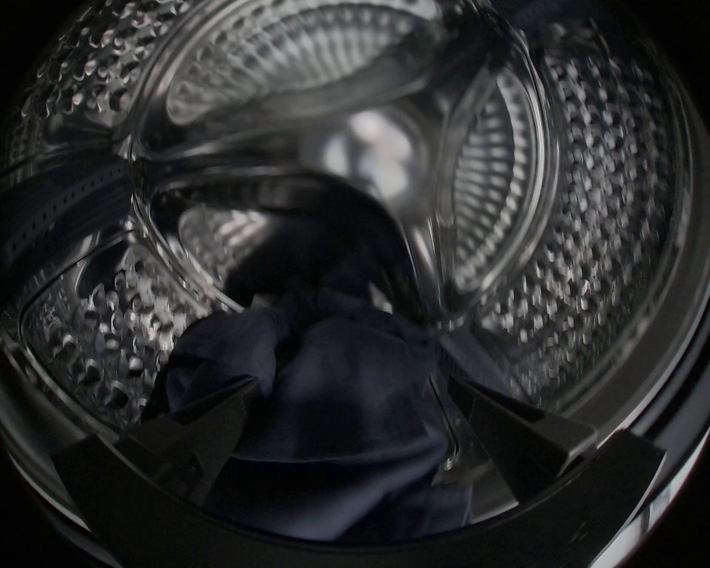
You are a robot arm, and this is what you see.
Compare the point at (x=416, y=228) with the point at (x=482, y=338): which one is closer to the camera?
The point at (x=416, y=228) is closer.
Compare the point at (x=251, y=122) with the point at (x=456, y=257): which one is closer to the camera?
The point at (x=251, y=122) is closer.
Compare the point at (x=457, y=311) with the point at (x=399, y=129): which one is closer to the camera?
The point at (x=399, y=129) is closer.
